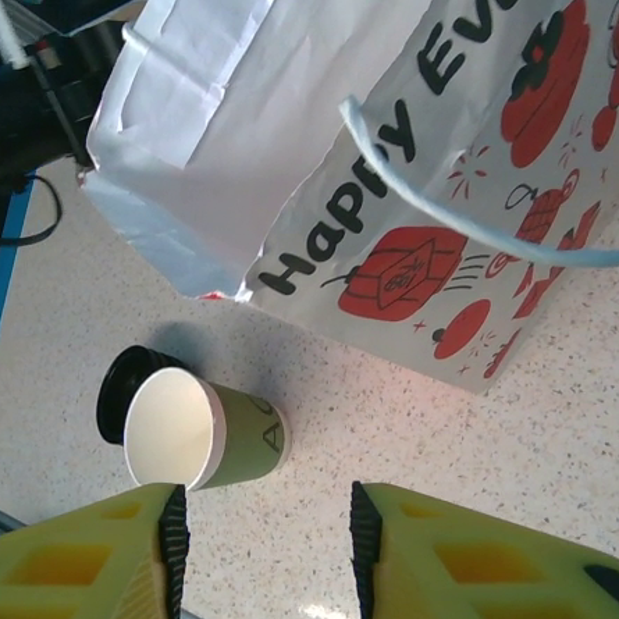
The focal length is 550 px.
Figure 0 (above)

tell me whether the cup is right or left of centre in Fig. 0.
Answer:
left
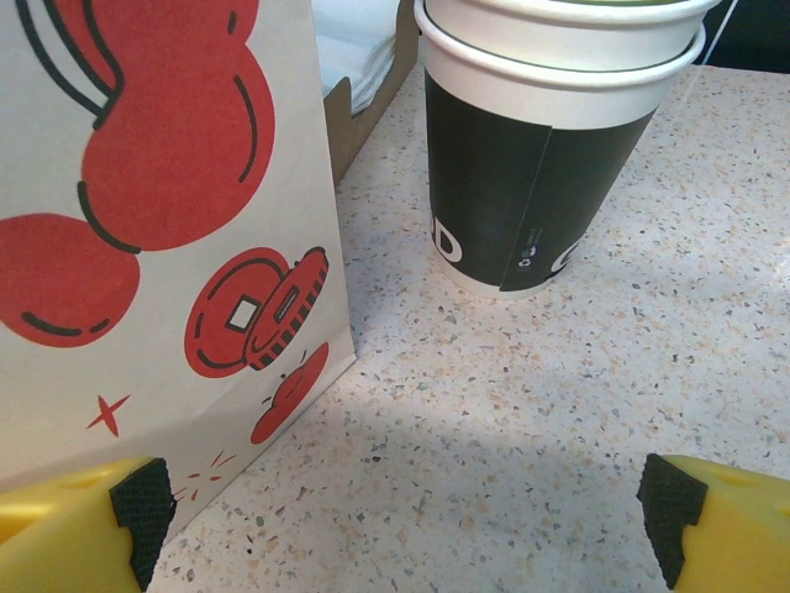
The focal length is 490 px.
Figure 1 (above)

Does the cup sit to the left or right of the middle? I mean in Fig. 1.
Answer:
right
